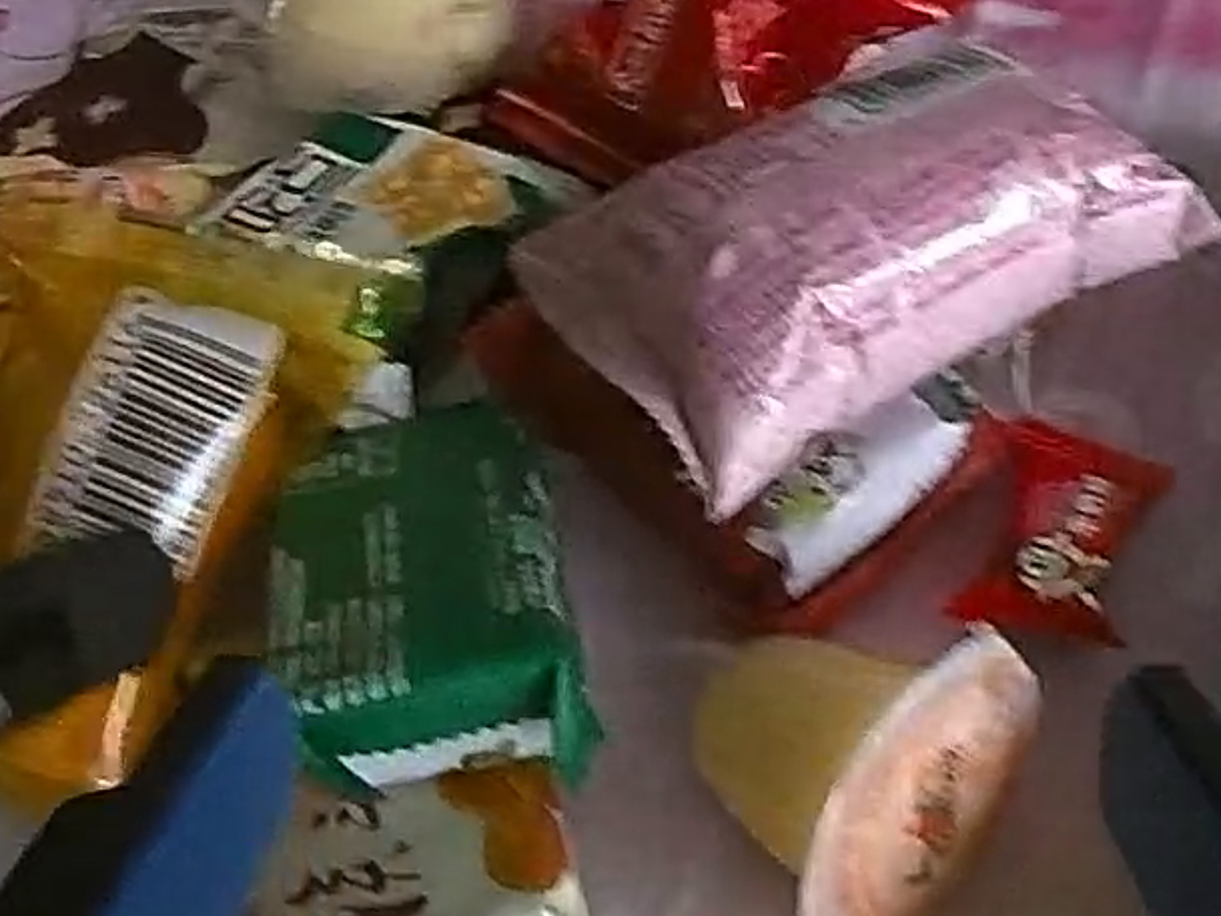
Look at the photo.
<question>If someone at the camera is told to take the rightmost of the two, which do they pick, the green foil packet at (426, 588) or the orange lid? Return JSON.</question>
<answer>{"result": "the orange lid"}</answer>
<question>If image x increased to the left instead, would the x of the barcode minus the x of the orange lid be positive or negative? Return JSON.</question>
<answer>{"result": "positive"}</answer>
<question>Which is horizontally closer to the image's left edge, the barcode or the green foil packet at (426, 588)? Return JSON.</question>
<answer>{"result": "the barcode"}</answer>
